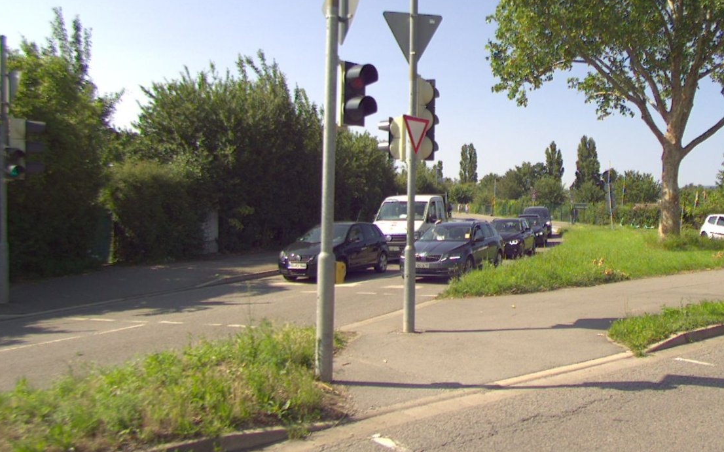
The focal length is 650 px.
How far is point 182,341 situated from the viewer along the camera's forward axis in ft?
30.2

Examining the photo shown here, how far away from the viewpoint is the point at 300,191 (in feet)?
83.1

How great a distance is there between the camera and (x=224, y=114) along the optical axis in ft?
72.8

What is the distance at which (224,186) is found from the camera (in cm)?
2161

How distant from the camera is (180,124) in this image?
846 inches

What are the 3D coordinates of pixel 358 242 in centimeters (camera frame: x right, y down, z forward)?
(-5, 42, 1731)

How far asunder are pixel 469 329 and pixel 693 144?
52.1 feet

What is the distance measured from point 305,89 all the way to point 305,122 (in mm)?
5018

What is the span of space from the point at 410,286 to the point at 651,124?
11.5m

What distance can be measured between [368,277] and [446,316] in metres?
7.77

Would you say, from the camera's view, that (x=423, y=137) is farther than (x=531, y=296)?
No

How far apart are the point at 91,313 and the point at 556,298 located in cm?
850

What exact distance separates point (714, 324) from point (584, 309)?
2.35 m

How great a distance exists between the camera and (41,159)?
14781 millimetres

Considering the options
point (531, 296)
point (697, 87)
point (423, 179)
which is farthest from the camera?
point (423, 179)

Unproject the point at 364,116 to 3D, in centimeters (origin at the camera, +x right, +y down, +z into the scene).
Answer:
(4, -98, 605)

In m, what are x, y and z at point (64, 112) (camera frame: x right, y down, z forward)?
(-6.78, -2.53, 16.20)

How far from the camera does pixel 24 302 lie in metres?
13.6

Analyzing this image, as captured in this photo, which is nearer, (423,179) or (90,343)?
(90,343)

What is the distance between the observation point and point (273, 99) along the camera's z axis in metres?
24.2

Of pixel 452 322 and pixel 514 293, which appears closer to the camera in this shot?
pixel 452 322

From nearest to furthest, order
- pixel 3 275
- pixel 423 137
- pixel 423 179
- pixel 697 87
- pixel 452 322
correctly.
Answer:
pixel 423 137 < pixel 452 322 < pixel 3 275 < pixel 697 87 < pixel 423 179

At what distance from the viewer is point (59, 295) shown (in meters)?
14.4
